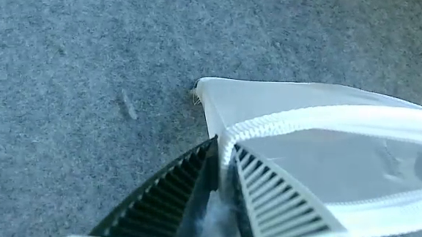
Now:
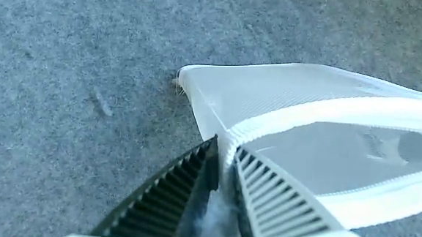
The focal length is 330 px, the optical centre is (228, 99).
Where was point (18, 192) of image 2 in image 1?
[39, 185]
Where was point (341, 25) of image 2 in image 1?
[367, 51]
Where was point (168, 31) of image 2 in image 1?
[198, 42]
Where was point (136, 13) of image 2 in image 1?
[169, 21]
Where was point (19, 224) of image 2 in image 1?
[36, 217]
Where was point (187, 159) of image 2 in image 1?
on the gripper
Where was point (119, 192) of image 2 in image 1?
hidden
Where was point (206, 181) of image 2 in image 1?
on the gripper
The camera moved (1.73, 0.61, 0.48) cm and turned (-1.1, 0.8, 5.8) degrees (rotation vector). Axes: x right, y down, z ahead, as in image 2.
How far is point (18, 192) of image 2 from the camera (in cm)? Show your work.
In image 1: (39, 185)
Lens distortion: small
Without the rotation = (39, 185) rotated by (1.1, -0.8, -5.8) degrees = (43, 198)
Disparity in x = 43 − 18 = 25 px
Pixels from centre = 43 − 228 = -185 px
Depth = (focal length × move right − pixels from centre × move ahead) ÷ disparity = (330 × 1.73 − (-185) × 0.48) ÷ 25 = (570.9 − (-88.8)) ÷ 25 = 659.7 ÷ 25 = 26.4 cm
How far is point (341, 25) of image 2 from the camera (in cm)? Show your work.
In image 1: (367, 51)
Lens distortion: small
Without the rotation = (367, 51) rotated by (1.1, -0.8, -5.8) degrees = (356, 31)
Disparity in x = 356 − 341 = 15 px
Pixels from centre = 356 − 228 = 128 px
Depth = (focal length × move right − pixels from centre × move ahead) ÷ disparity = (330 × 1.73 − 128 × 0.48) ÷ 15 = (570.9 − 61.44) ÷ 15 = 509.46 ÷ 15 = 34.0 cm
